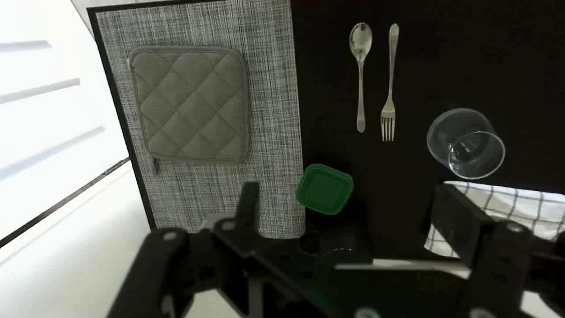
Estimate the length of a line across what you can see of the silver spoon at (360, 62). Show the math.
Real size ≈ 17.2 cm
Edges: (360, 23), (360, 132)
Size in pixels = 132 − 23 = 109 px
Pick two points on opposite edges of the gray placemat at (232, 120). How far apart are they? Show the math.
Real size ≈ 33.0 cm
Edges: (128, 127), (298, 116)
Size in pixels = √((298 − 128)² + (127 − 116)²) = 170 px
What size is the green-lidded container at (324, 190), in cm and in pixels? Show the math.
Real size ≈ 9.1 cm
Edges: (300, 180), (348, 199)
Size in pixels = √((348 − 300)² + (199 − 180)²) = 52 px
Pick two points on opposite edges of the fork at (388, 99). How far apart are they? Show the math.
Real size ≈ 18.4 cm
Edges: (387, 141), (391, 24)
Size in pixels = √((391 − 387)² + (141 − 24)²) = 117 px
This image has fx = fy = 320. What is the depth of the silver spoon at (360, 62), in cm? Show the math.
Depth = focal length × real size ÷ size in pixels = 320 × 17.2 ÷ 109 = 50.5 cm
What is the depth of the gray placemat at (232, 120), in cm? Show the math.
Depth = focal length × real size ÷ size in pixels = 320 × 33.0 ÷ 170 = 62.1 cm
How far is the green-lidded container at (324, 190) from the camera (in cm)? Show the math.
Depth = focal length × real size ÷ size in pixels = 320 × 9.1 ÷ 52 = 56.0 cm
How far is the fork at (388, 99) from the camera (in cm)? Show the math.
Depth = focal length × real size ÷ size in pixels = 320 × 18.4 ÷ 117 = 50.3 cm
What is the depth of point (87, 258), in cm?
104.1
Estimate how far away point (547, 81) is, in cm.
47.9
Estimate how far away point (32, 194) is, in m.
0.994
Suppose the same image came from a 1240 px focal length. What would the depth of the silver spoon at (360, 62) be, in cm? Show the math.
Depth = focal length × real size ÷ size in pixels = 1240 × 17.2 ÷ 109 = 195.7 cm
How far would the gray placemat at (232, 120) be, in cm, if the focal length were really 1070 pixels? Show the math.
Depth = focal length × real size ÷ size in pixels = 1070 × 33.0 ÷ 170 = 207.7 cm
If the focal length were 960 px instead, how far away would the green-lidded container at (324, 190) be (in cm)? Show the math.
Depth = focal length × real size ÷ size in pixels = 960 × 9.1 ÷ 52 = 168.0 cm
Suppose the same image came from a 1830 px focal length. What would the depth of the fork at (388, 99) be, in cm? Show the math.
Depth = focal length × real size ÷ size in pixels = 1830 × 18.4 ÷ 117 = 287.8 cm
